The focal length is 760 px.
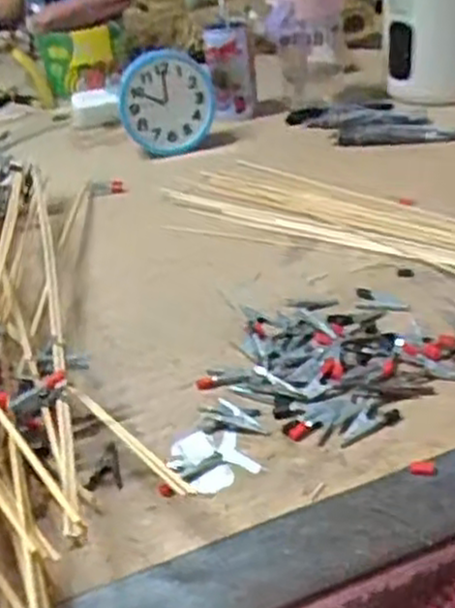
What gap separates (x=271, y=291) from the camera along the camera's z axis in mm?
646

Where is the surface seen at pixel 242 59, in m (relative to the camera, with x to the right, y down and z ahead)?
(0.018, -0.300, 0.948)

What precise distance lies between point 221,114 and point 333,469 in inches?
25.06

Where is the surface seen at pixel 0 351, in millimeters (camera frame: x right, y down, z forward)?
(-155, 33, 510)

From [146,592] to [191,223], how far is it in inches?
17.28

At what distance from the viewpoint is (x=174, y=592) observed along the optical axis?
39.5 centimetres

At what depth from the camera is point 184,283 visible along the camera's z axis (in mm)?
678

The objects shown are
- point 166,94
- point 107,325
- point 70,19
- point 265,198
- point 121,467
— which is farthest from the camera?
point 70,19

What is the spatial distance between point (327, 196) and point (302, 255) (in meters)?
0.110

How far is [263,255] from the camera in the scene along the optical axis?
701mm

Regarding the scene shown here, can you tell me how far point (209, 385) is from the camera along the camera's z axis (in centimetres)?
54.4

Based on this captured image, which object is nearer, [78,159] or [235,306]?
[235,306]

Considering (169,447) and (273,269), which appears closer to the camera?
(169,447)

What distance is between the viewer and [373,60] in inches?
48.13

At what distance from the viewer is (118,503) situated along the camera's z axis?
0.457 m

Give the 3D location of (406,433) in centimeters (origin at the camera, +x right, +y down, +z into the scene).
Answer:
(11.4, 8.3, 48.2)

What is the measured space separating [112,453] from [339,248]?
0.309 metres

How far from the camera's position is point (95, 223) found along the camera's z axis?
78.3 centimetres

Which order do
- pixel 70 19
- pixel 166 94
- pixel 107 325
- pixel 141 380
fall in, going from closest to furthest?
pixel 141 380, pixel 107 325, pixel 166 94, pixel 70 19

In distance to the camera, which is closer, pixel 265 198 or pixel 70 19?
pixel 265 198

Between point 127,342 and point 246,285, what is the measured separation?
121 millimetres

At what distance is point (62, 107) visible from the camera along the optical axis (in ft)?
3.675

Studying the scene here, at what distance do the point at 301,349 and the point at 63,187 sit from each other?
0.429 meters
